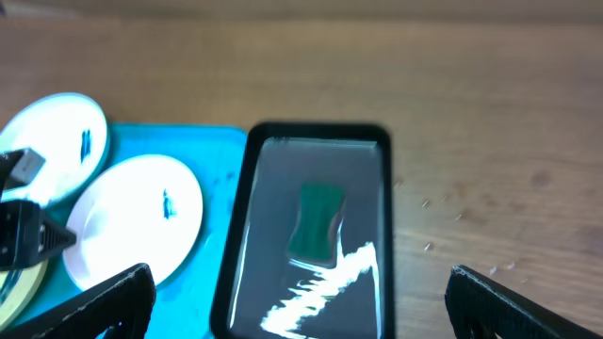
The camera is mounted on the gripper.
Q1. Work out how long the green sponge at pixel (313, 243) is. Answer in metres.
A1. 0.095 m.

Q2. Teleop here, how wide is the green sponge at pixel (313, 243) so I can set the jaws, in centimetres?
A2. 4.8 cm.

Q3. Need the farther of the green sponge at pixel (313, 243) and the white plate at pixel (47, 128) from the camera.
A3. The white plate.

